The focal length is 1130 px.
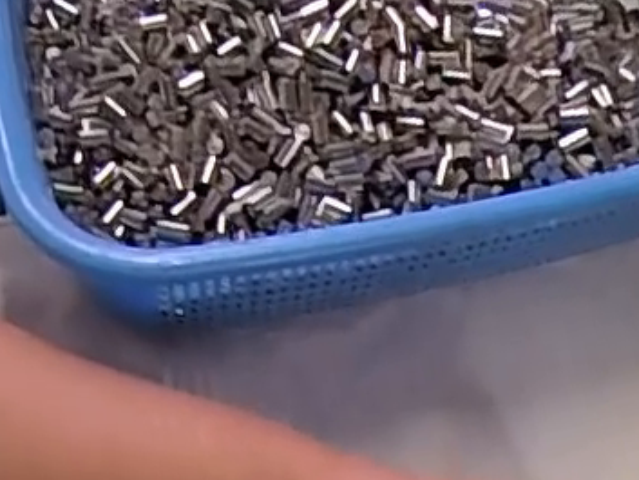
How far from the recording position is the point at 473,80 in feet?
1.293

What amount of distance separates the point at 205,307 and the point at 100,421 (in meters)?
0.070

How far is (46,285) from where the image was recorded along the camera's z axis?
1.305 ft

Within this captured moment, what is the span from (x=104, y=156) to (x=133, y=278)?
0.225 feet

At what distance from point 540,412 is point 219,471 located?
0.444ft

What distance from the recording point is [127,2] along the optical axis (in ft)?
1.354

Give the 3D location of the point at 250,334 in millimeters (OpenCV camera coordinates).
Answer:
(-23, 32, 390)

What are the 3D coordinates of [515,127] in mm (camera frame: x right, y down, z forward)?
(67, -39, 384)

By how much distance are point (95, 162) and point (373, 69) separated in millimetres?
100

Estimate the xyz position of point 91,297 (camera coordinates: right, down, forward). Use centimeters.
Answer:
(-7.7, 2.0, 38.9)

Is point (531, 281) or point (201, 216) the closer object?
point (201, 216)

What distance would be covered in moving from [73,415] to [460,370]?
14.2 cm

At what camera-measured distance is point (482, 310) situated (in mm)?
402

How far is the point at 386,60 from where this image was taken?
0.393 metres

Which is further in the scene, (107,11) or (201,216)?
(107,11)

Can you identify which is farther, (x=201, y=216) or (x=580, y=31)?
(x=580, y=31)

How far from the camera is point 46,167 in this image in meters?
0.385

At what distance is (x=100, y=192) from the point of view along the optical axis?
0.376 metres

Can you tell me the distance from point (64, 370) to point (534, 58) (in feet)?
0.652

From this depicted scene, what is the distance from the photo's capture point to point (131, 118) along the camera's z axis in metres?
0.386

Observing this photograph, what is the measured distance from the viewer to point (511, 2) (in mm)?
420
